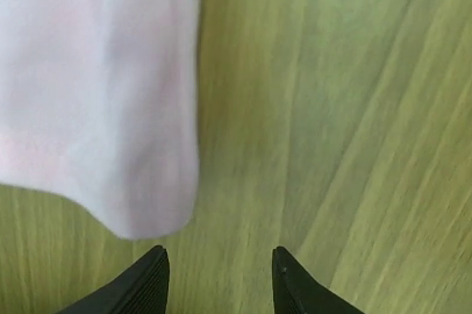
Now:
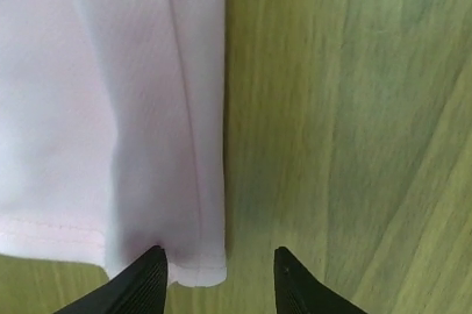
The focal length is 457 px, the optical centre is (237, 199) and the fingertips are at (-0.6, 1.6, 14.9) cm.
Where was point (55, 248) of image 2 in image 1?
[19, 170]
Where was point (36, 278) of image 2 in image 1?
out of view
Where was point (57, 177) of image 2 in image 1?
[29, 92]
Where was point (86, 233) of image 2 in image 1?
[54, 156]
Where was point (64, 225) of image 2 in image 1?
[31, 145]
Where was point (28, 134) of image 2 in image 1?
[3, 44]
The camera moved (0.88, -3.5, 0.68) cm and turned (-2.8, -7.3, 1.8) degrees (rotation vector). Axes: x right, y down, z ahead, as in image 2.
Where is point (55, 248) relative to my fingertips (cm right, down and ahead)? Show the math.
Match in image 1: (19, 170)
Lens distortion: small
Without the rotation = (19, 170) rotated by (2.8, 7.3, -1.8) degrees = (85, 155)
Shift in y = 155 - 248 = -93 px
Pixels from centre = 155 - 199 = -44 px
Depth = (focal length × move down - pixels from centre × move ahead) / shift = (457 × (-3.5) - (-44) × 0.68) / (-93) = (-1599.5 - (-29.92)) / (-93) = -1569.58 / (-93) = 16.9 cm
Right of the camera = (x - centre x) × depth / focal length = (55 - 237) × 16.9 / 457 = -6.7 cm
Down from the camera = (y - centre y) × depth / focal length = (248 - 199) × 16.9 / 457 = 1.8 cm
Offset = (right, down, depth) - fingertips = (-6.7, 1.8, 16.9) - (-0.6, 1.6, 14.9) = (-6.1, 0.2, 2.0) cm
If I closed now, would that point be between the fingertips? no
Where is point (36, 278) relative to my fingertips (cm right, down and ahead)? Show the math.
Match in image 1: out of view, so can't triangulate
Depth by eye ≈ 18.5 cm
Right of the camera = (x - centre x) × depth / focal length = (36 - 237) × 18.5 / 457 = -8.1 cm
Down from the camera = (y - centre y) × depth / focal length = (278 - 199) × 18.5 / 457 = 3.2 cm
Offset = (right, down, depth) - fingertips = (-8.1, 3.2, 18.5) - (-0.6, 1.6, 14.9) = (-7.5, 1.6, 3.6) cm
If I closed now, would that point be between the fingertips? no
